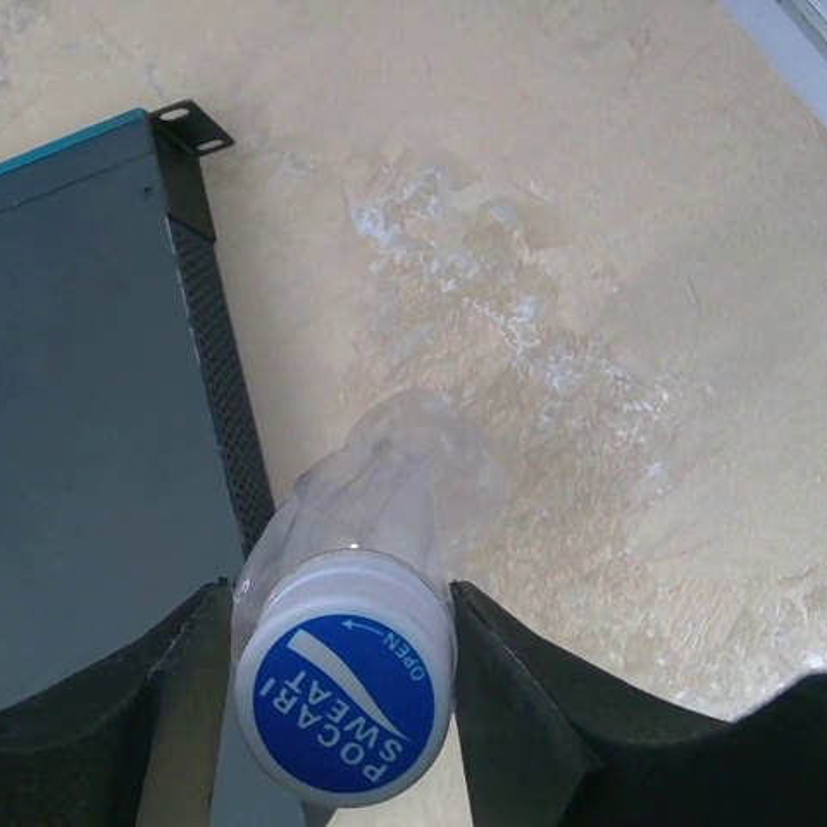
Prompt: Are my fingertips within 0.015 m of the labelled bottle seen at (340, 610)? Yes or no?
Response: No

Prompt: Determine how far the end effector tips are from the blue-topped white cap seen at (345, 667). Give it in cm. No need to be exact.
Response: 4 cm

